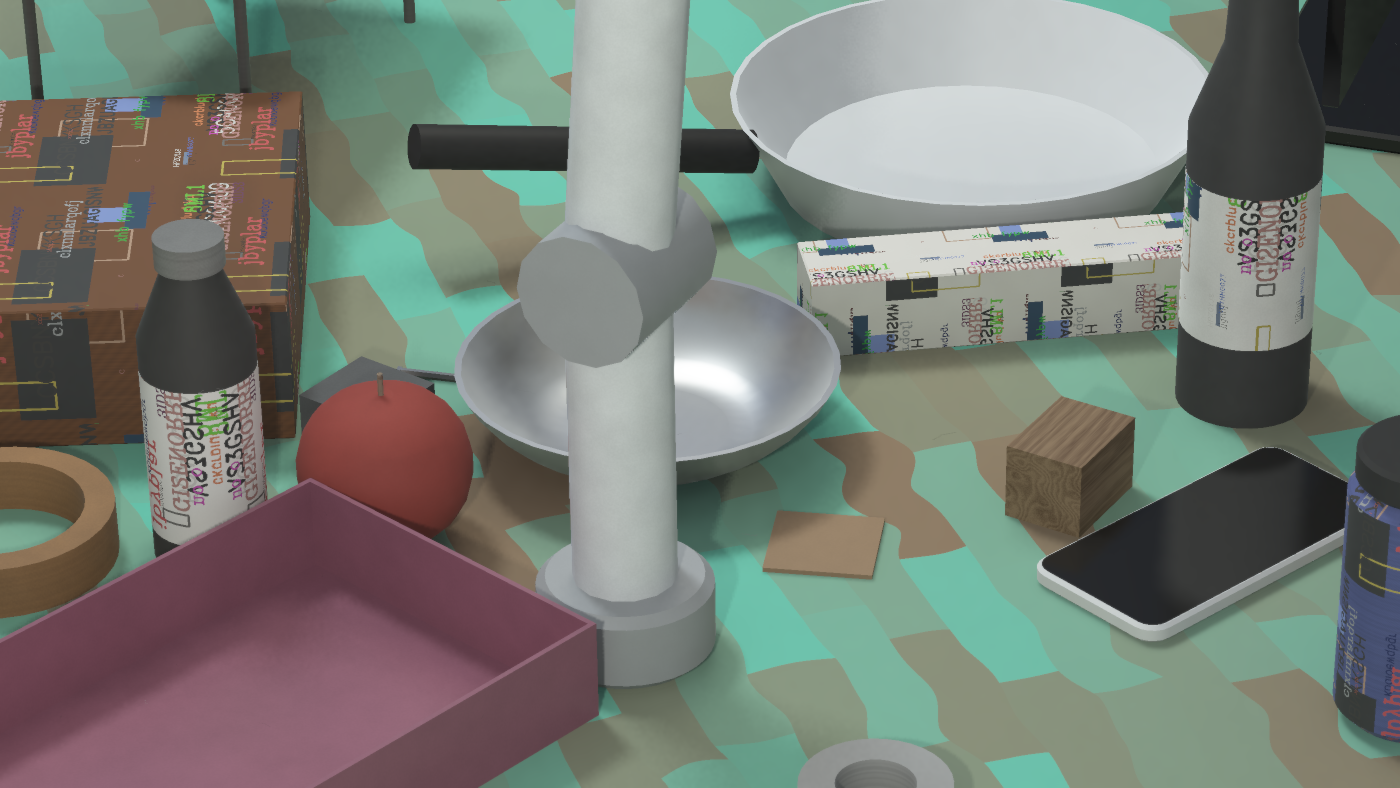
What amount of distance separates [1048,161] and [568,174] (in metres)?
0.53

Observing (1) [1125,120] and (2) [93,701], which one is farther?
(1) [1125,120]

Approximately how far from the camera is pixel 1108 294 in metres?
2.02

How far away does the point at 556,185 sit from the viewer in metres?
2.17

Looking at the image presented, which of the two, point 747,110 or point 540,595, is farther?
point 747,110

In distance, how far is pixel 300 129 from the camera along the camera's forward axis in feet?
6.84

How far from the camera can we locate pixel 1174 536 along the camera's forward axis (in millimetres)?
1865

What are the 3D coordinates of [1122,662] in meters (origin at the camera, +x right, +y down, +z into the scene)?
(0.174, 0.110, 1.796)

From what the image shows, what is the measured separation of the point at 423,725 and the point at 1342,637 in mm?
368

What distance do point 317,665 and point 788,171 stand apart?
42.2 cm

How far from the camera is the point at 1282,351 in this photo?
194.2 centimetres

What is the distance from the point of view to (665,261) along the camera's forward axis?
5.584ft

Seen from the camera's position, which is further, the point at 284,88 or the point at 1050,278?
the point at 284,88

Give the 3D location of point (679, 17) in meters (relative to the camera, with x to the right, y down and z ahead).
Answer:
(-0.008, -0.142, 1.651)

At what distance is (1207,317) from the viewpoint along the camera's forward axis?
76.33 inches

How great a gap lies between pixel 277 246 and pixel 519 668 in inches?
13.03

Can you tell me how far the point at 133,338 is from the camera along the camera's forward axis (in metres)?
1.93
